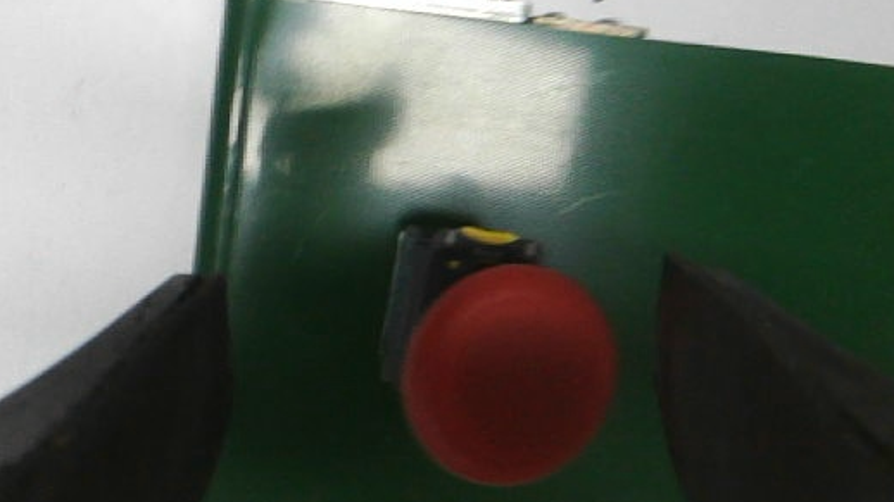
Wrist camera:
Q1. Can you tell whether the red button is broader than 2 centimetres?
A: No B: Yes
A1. B

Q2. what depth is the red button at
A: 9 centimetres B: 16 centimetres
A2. B

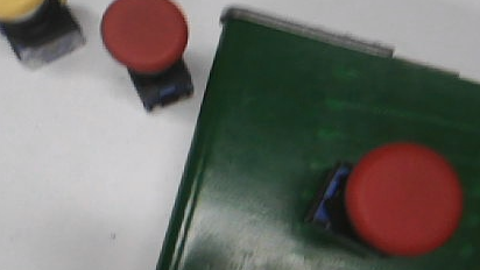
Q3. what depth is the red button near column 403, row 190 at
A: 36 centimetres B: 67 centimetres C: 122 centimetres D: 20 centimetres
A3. D

